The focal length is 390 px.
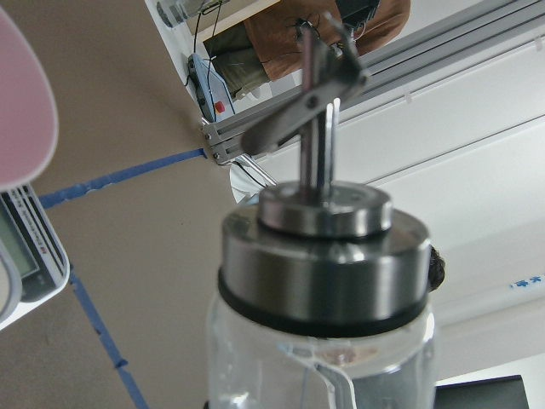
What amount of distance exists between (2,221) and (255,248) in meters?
0.141

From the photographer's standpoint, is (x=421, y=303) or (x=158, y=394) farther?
(x=158, y=394)

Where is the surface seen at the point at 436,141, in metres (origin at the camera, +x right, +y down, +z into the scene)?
(1.003, -0.377, 2.423)

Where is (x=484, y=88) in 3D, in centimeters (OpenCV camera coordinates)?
(124.3, -67.6, 231.0)

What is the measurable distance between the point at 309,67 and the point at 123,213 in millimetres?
234

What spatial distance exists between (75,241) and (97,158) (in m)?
0.093

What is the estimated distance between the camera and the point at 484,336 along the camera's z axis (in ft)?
7.229

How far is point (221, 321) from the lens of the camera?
20.4 cm

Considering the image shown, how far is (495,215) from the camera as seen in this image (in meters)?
2.478

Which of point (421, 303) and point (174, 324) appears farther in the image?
point (174, 324)

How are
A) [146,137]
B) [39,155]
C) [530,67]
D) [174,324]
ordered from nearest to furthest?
[39,155]
[174,324]
[146,137]
[530,67]

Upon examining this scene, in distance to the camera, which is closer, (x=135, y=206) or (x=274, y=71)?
(x=135, y=206)

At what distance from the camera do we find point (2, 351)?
20.8 centimetres

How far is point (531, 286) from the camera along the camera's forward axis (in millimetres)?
2189

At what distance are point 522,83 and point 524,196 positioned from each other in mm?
674

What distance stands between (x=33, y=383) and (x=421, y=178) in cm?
252.3

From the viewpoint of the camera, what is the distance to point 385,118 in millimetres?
2434

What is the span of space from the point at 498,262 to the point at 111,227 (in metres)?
2.757

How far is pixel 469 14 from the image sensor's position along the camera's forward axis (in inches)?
20.72

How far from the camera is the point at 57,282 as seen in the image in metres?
0.232

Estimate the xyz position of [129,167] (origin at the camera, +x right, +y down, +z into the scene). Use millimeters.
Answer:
(-143, -35, 391)

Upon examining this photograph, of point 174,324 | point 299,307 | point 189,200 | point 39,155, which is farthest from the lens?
point 189,200

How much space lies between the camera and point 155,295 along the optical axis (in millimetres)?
354
